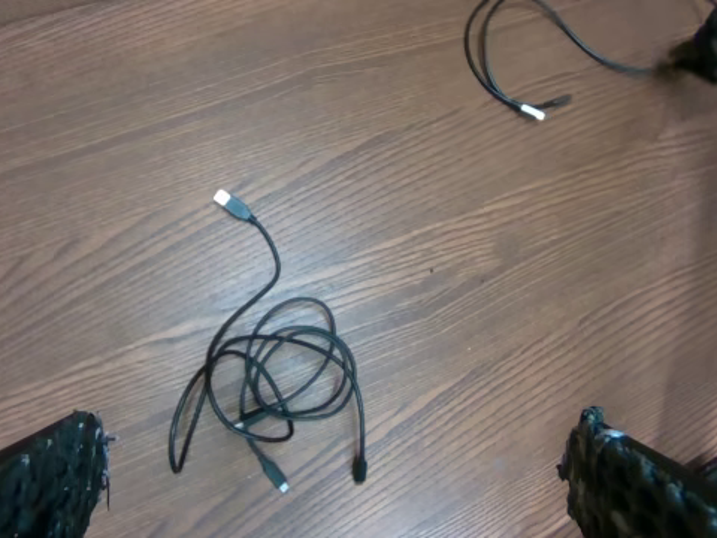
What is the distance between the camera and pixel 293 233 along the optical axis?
51.7 cm

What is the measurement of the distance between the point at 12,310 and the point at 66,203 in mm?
114

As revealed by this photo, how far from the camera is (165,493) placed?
17.37 inches

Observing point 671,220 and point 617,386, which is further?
point 671,220

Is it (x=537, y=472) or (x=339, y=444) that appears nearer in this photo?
(x=339, y=444)

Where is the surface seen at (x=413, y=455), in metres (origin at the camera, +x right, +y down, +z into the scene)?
(0.055, 0.189, 0.494)

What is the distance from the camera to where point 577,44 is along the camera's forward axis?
2.126ft

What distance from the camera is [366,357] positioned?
506 mm

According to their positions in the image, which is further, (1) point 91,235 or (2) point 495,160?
(2) point 495,160

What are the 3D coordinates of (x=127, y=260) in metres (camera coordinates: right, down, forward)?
(-0.231, -0.008, 0.478)

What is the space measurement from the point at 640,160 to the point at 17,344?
736mm

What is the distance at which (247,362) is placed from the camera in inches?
18.73

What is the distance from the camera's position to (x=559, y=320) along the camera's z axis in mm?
558

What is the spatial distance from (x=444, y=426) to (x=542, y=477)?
0.120 metres

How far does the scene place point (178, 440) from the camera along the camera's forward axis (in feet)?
1.487

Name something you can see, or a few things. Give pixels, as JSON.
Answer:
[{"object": "cables", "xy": [281, 372]}]

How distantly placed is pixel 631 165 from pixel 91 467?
685 mm

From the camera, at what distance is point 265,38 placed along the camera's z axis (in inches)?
22.05
